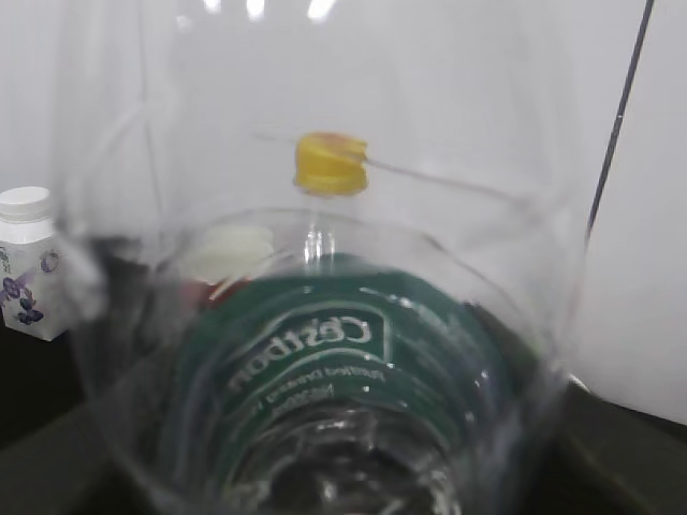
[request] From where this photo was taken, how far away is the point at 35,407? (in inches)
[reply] About 16.2 in.
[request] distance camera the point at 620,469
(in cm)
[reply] Depth: 6.2 cm.
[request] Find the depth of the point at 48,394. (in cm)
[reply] Approximately 42.1 cm.
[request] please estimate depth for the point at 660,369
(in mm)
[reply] That's 378 mm.
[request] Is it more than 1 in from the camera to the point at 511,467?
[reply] yes
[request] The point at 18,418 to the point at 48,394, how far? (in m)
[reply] Around 0.026 m.
